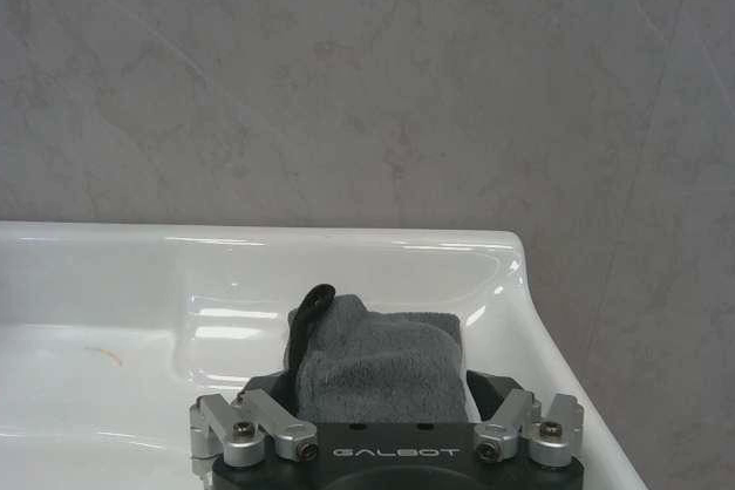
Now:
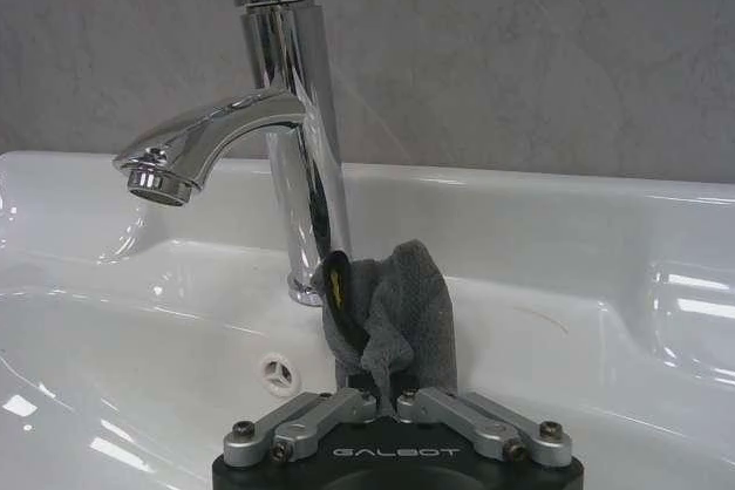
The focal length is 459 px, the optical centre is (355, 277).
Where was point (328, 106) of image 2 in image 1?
out of view
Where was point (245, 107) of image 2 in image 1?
out of view
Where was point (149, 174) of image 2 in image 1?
out of view
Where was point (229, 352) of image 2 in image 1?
out of view
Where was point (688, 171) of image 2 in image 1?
[217, 217]
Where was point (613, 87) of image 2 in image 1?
[140, 149]
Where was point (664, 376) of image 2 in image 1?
[184, 392]
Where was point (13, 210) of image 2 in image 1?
out of view
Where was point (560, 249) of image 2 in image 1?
[123, 290]
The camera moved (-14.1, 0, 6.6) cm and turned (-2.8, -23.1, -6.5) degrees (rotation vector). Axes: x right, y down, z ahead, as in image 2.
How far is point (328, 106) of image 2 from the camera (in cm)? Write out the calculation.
In image 1: out of view, so can't triangulate
Depth by eye ≈ 24.1 cm
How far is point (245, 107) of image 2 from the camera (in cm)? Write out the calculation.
In image 1: out of view, so can't triangulate
Depth by eye ≈ 20.3 cm
